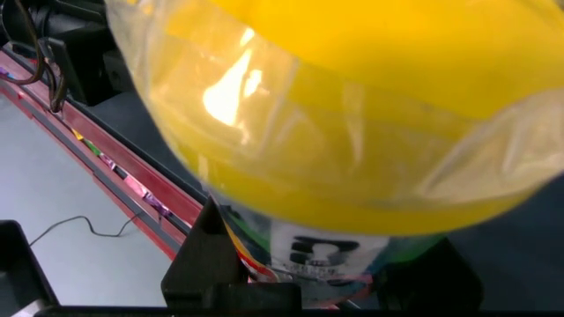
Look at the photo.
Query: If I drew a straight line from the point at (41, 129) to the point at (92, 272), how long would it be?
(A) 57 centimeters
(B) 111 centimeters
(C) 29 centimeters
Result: B
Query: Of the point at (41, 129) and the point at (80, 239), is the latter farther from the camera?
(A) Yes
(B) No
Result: B
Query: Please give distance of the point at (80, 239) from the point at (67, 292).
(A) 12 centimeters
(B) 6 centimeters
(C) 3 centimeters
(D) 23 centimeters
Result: D
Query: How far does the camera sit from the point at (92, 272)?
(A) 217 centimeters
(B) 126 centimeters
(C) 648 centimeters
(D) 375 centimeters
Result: B
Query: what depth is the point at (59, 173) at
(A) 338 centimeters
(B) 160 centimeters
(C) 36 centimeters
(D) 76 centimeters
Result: B
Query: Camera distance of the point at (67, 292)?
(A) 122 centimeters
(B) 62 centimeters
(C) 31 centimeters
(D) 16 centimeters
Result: A
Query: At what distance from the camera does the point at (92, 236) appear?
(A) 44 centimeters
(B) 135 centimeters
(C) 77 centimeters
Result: B
